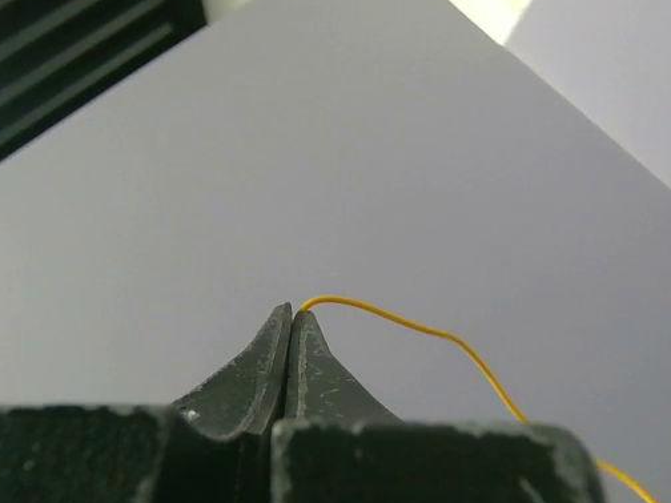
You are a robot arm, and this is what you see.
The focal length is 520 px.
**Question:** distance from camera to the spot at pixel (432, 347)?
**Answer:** 71.1 cm

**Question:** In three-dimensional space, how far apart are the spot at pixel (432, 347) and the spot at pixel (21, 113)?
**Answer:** 273.2 cm

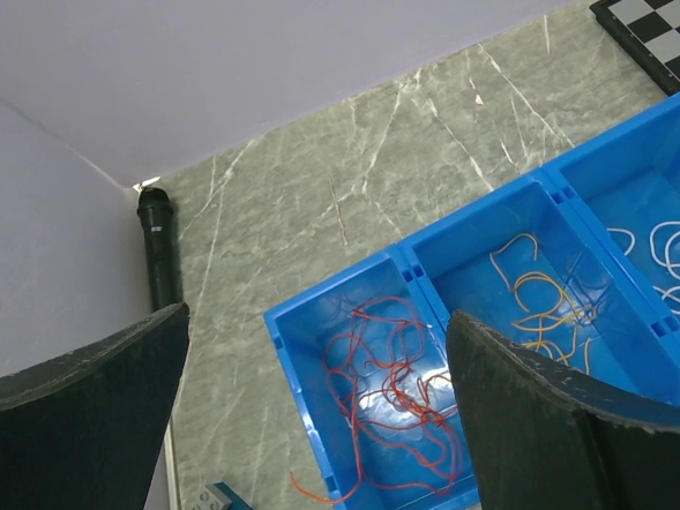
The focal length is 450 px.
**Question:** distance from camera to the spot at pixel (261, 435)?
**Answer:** 52.9 cm

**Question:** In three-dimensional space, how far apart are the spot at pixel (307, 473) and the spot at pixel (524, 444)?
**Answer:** 46.7 cm

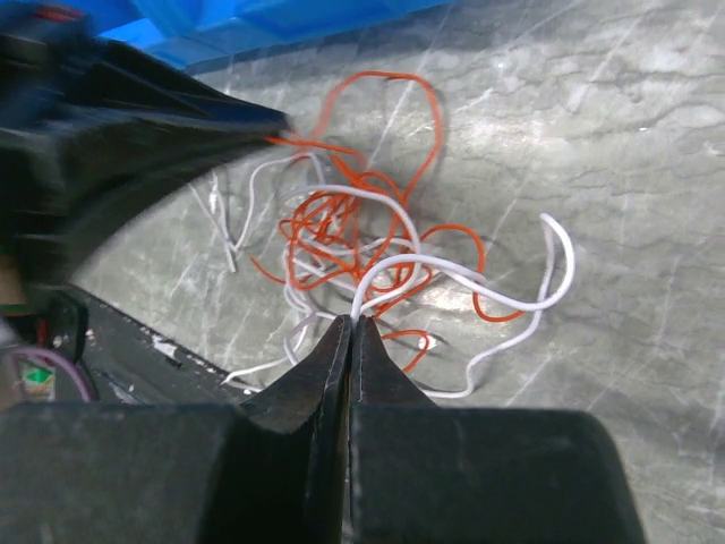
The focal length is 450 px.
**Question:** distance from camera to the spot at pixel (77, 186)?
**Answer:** 12.9 cm

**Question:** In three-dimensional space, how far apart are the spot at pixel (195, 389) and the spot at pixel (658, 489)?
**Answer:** 28.7 cm

